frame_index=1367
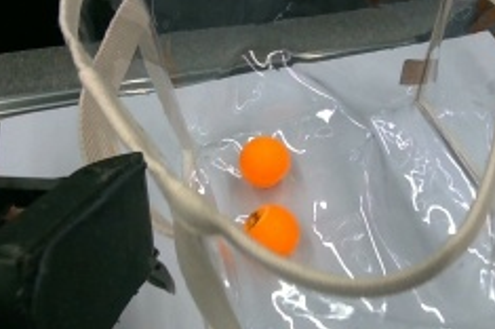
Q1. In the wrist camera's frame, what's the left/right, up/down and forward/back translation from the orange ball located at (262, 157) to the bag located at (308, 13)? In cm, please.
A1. right by 3.7 centimeters, up by 11.5 centimeters, forward by 0.5 centimeters

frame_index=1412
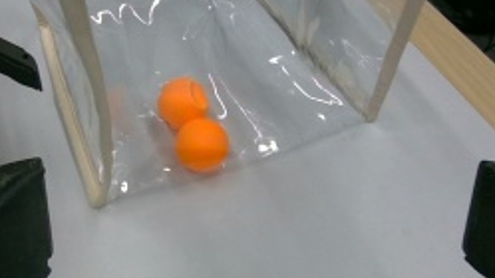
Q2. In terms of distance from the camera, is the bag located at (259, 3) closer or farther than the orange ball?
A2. farther

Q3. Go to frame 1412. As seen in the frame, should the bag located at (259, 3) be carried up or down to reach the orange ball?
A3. down

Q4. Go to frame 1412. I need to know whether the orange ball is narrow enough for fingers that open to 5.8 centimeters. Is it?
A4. yes

